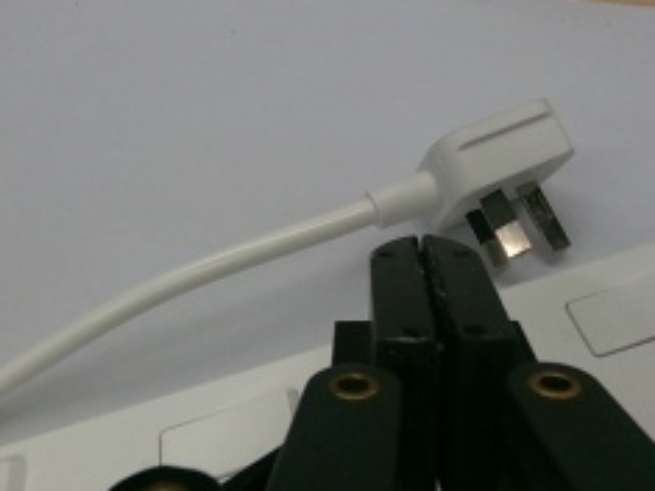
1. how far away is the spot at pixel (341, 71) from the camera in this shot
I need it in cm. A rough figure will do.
24 centimeters.
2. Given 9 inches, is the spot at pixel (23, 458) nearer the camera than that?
Yes.
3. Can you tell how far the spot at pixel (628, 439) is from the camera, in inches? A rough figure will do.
2 inches.
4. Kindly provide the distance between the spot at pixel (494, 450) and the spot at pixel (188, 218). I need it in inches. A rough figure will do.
6 inches.
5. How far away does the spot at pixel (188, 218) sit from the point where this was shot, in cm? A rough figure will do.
20 centimeters.
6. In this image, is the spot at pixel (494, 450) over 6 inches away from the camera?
No.
